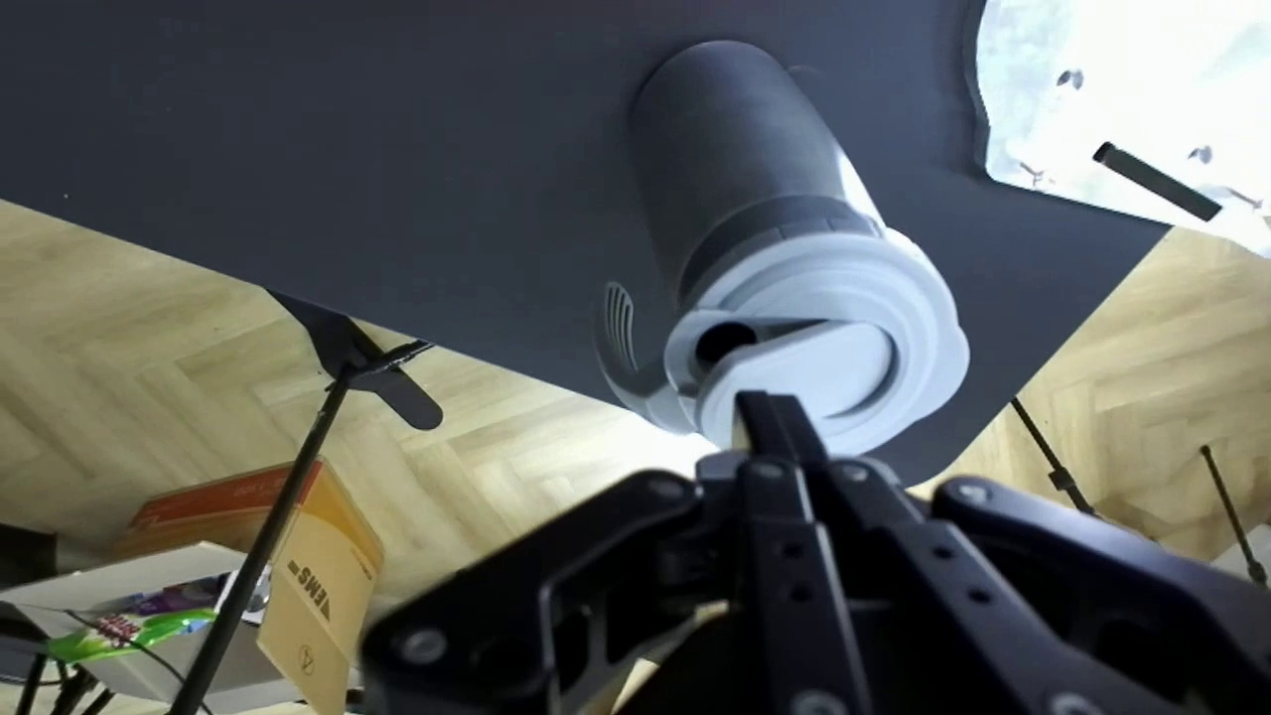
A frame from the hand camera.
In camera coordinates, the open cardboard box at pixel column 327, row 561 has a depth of 145.6 centimeters.
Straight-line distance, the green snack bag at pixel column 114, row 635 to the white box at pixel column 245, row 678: 24.4 centimeters.
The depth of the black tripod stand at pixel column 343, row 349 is 128.2 centimeters.
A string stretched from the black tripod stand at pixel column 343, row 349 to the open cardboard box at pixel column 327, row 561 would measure 46.8 centimeters.
